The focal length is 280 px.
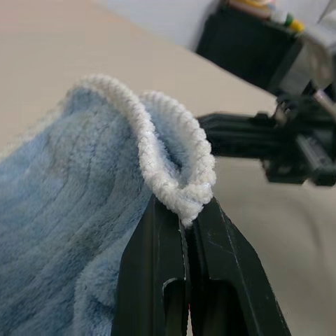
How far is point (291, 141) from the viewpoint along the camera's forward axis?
18.5 centimetres

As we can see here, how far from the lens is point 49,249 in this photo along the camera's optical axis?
111mm

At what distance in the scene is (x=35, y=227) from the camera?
0.390 ft

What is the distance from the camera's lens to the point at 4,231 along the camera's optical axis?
0.386 feet

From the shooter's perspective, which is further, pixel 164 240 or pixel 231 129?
pixel 231 129

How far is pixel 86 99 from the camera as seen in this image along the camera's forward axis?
0.118 m

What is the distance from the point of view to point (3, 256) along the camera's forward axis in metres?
0.110

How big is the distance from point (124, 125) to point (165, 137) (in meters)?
0.021

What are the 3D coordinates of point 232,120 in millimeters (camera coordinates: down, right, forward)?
(-34, 46, 198)

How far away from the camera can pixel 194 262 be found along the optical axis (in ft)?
0.215

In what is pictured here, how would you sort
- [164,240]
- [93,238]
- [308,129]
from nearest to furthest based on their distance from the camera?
[164,240], [93,238], [308,129]

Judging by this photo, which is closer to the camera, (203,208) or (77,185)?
(203,208)

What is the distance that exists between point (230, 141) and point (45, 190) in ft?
0.405

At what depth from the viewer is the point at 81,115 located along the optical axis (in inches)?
4.71

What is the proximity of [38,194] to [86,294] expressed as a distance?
2.64 inches

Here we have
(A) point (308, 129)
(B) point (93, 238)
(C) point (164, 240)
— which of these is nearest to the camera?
(C) point (164, 240)

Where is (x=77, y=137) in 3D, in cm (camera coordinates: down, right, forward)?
(-1.4, -4.0, 12.0)

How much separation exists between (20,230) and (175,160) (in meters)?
0.079

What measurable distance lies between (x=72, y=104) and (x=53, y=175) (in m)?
0.035

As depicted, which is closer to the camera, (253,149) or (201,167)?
(201,167)

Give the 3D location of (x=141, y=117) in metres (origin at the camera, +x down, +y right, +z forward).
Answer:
(-0.018, -0.009, 0.095)

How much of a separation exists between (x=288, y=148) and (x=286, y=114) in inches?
0.90

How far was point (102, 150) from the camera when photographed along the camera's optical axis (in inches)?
4.48
